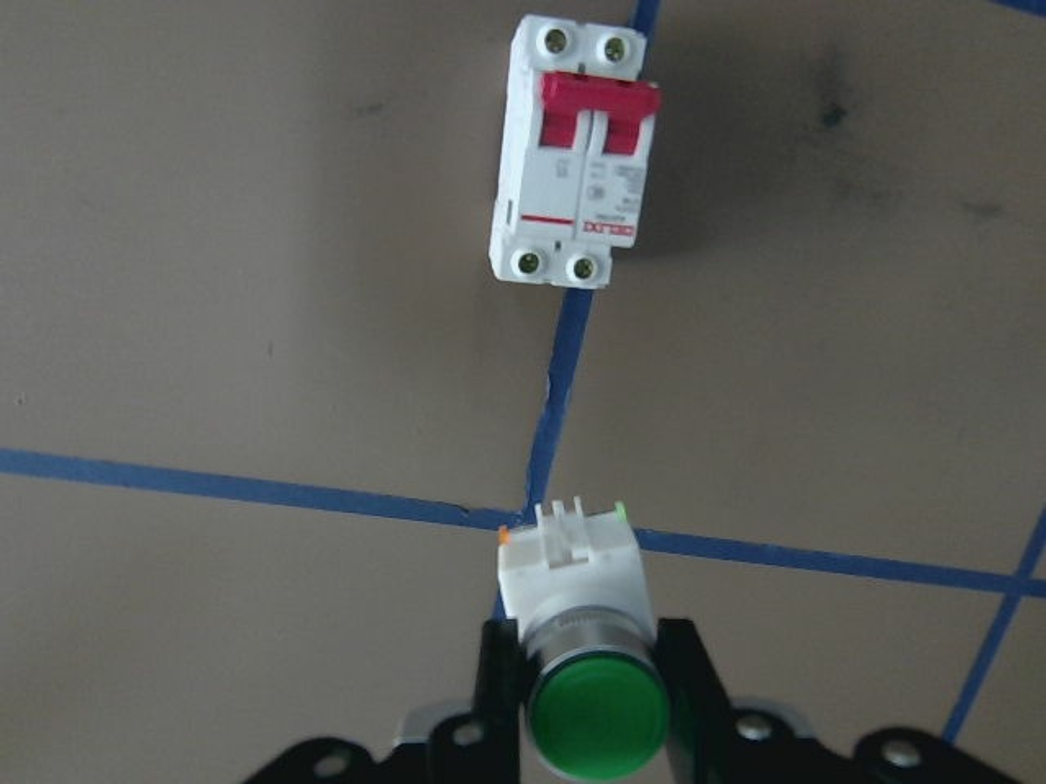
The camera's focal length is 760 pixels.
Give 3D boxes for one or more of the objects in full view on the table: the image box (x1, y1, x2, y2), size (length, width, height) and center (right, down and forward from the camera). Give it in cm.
1. white circuit breaker: [489, 15, 660, 289], [7.6, 3.8, 7.1], [1.2, -7.3, 23.6] cm

